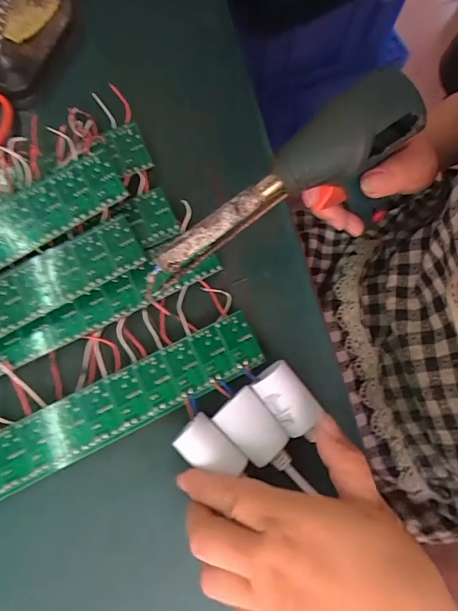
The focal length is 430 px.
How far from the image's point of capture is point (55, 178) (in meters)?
0.279

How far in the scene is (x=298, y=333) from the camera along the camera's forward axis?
1.051ft

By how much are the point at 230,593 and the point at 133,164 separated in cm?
27.1

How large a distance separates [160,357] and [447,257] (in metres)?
0.192

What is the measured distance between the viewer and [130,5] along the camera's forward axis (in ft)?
1.290

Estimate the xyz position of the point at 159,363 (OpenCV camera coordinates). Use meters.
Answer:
(-0.046, 0.038, 0.290)

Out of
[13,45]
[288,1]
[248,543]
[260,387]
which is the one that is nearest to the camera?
[248,543]

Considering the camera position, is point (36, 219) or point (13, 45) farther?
point (13, 45)

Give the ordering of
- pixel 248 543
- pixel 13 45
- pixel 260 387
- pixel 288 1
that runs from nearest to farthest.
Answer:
pixel 248 543 → pixel 260 387 → pixel 13 45 → pixel 288 1

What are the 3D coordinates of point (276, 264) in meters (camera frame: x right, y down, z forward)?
(0.034, -0.031, 0.312)

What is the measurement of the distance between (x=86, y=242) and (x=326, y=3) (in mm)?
618

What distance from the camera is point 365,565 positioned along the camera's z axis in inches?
7.80

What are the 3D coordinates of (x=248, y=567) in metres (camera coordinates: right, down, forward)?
(0.010, 0.128, 0.226)

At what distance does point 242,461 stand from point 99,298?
0.141 meters

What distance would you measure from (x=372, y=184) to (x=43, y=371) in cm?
24.6

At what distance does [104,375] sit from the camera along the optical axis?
0.950 feet

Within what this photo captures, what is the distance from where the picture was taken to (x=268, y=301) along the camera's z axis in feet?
1.041

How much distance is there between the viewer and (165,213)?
0.302 metres

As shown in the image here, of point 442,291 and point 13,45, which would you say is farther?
point 13,45

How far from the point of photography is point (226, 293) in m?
0.310

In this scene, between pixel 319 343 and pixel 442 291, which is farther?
pixel 319 343

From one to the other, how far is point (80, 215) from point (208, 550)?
209mm

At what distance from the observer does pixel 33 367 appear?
296 mm
